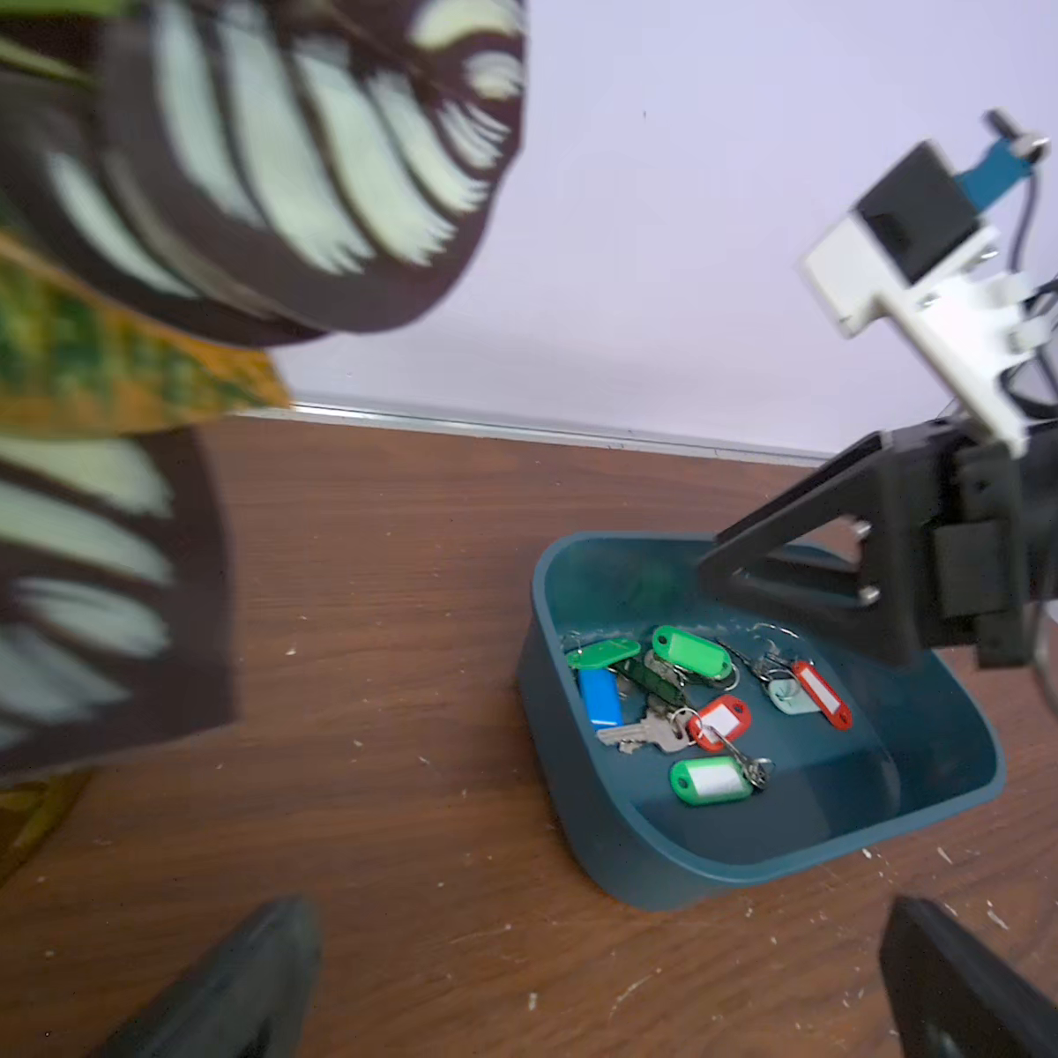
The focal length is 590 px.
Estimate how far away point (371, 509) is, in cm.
35.1
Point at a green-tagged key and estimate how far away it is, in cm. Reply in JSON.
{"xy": [688, 651], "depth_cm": 35.3}
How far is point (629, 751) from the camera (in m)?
0.301
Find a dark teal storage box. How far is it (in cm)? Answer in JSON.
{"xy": [888, 777], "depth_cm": 35.7}
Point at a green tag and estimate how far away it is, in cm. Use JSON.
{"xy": [705, 780], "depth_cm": 30.4}
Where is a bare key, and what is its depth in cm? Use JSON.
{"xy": [652, 733], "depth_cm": 31.3}
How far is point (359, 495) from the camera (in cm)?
35.6
